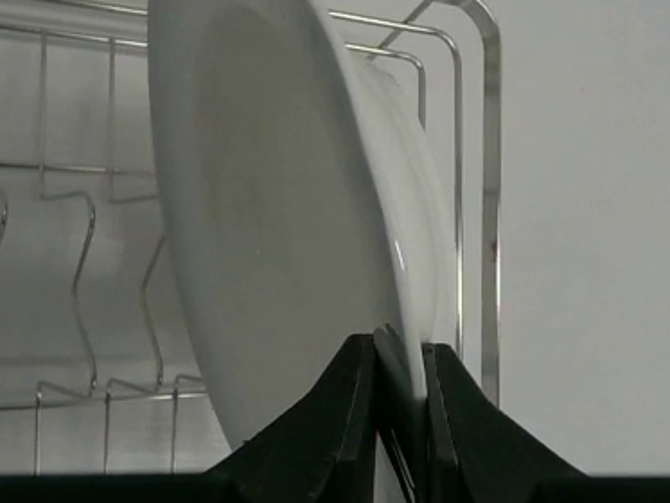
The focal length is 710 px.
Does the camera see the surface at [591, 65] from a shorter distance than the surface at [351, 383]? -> no
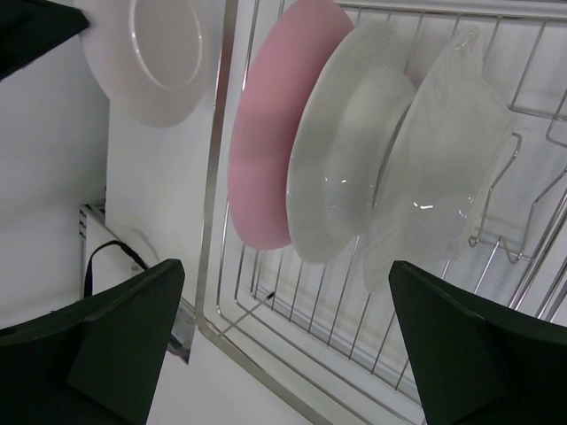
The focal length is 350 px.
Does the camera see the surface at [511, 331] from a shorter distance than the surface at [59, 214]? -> yes
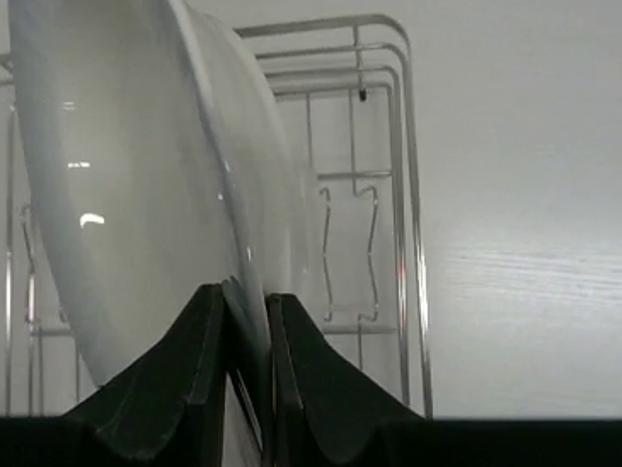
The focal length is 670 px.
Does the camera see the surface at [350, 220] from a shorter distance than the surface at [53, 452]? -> no
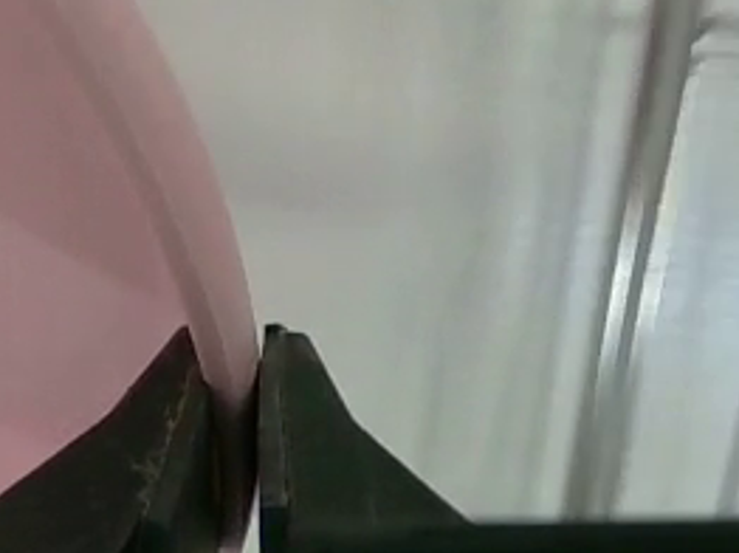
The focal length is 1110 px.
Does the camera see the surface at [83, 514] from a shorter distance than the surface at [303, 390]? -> yes
